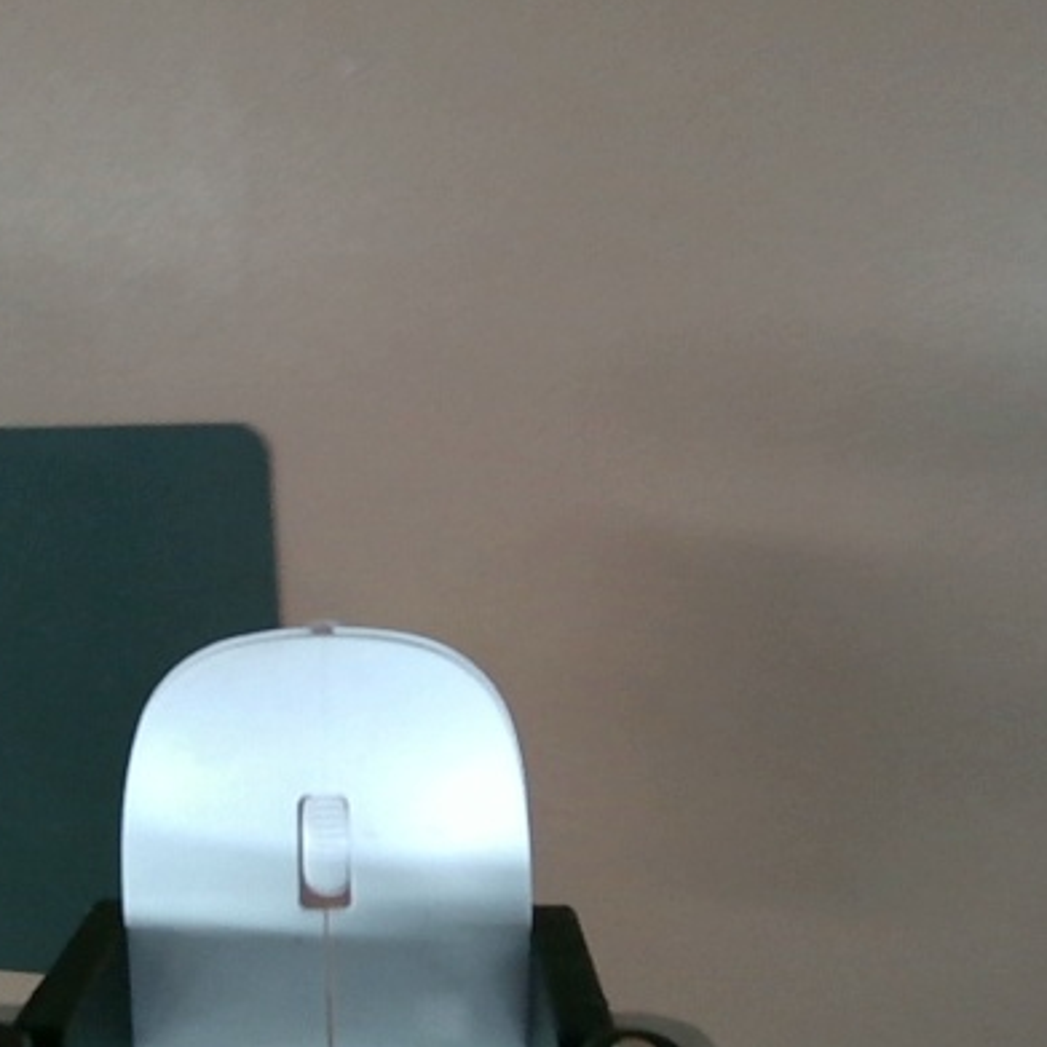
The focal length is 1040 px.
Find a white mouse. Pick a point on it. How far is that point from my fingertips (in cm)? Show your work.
Where the fingertips would meet: at (331, 987), depth ≈ 16.4 cm
White mouse: at (325, 831), depth ≈ 13.9 cm
Forward = object depth − fingertip depth = 13.9 − 16.4 = -2.5 cm
Right of the fingertips ≈ 0.1 cm
Down from the fingertips ≈ -3.1 cm
Total distance = √(forward² + right² + down²) = √((-2.5)² + 0.1² + (-3.1)²) = 4.0 cm
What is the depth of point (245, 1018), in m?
0.143
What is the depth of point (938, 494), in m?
0.296
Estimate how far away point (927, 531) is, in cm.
30.0
